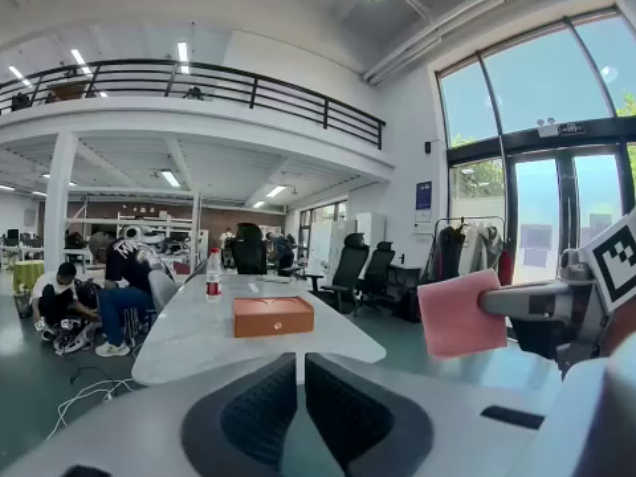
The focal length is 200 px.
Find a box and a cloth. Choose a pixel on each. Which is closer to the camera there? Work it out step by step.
Box: at (273, 316), depth ≈ 55.6 cm
Cloth: at (461, 313), depth ≈ 21.1 cm
Compare the depths: 21.1 < 55.6
Closer: cloth
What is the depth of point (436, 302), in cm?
23.4
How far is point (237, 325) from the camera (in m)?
0.519
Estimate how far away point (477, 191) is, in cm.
241.1
